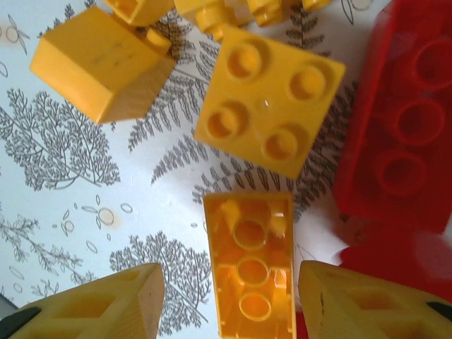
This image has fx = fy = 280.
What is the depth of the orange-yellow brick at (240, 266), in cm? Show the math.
Physical span ~ 3.0 cm
Opposite edges: (212, 267), (292, 265)
Span in pixels = sqrt((292 - 212)**2 + (267 - 265)**2) = 80 px
Depth = focal length * physical span / span in pixels = 280 * 3.0 / 80 = 10.5 cm
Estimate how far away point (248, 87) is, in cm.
7.1
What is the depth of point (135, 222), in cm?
13.8
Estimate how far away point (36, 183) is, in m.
0.146
